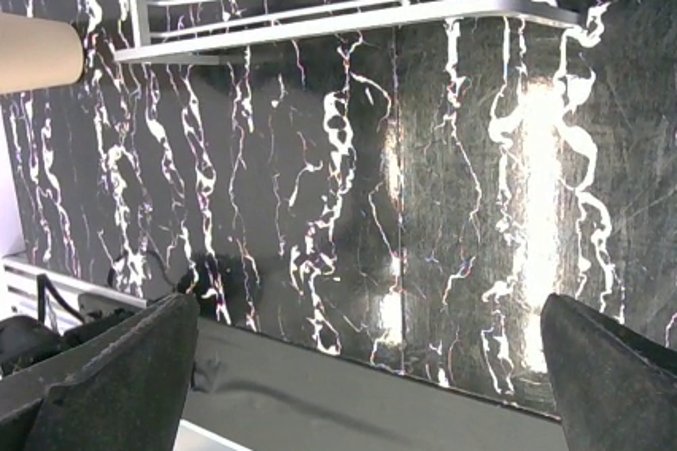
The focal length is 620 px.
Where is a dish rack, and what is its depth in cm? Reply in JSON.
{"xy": [226, 18], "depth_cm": 48.8}
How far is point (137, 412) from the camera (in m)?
0.11
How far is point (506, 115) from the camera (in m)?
0.36
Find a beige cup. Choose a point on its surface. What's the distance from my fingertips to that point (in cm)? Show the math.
Where the fingertips would meet: at (367, 305), depth ~ 14.9 cm
Beige cup: at (24, 54), depth ~ 56.8 cm
Ahead = object depth - fingertip depth = 56.8 - 14.9 = 41.9 cm
Right of the fingertips ~ -32.1 cm
Down from the fingertips ~ -17.6 cm
Straight-line distance = sqrt(ahead**2 + right**2 + down**2) = sqrt(41.9**2 + (-32.1)**2 + (-17.6)**2) = 55.6 cm
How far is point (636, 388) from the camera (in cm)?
9.4
